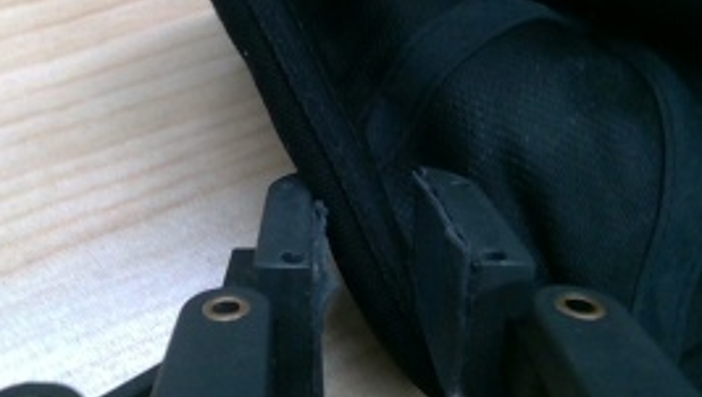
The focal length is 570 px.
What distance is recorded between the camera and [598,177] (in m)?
0.13

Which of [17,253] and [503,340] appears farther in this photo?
[17,253]

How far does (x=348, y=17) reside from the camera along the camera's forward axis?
0.13 meters

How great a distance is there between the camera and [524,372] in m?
0.07

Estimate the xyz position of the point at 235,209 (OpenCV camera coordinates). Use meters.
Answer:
(-0.027, 0.002, 0.133)

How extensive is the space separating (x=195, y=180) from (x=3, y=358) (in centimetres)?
5.5

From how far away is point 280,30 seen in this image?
0.08 m

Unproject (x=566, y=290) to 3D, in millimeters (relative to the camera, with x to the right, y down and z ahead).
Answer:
(26, 11, 73)

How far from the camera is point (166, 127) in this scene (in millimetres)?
139

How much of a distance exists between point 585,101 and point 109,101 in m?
0.11

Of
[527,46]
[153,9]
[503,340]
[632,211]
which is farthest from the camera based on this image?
[153,9]

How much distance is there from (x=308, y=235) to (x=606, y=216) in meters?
0.06

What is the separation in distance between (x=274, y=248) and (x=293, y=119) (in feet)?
0.07

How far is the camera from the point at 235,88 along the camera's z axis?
147 millimetres

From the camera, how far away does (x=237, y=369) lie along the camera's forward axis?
0.06m

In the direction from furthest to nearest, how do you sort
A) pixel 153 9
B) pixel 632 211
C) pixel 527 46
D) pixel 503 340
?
pixel 153 9 > pixel 527 46 > pixel 632 211 > pixel 503 340

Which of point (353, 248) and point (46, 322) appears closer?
point (353, 248)

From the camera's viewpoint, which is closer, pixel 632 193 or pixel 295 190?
pixel 295 190

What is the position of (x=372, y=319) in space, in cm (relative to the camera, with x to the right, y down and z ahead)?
(0.3, 2.0, 9.4)

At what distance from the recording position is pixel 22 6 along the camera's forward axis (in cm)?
14.7

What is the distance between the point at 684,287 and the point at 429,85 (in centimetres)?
6.0

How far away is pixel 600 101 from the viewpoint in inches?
5.18

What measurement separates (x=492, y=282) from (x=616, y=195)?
61mm
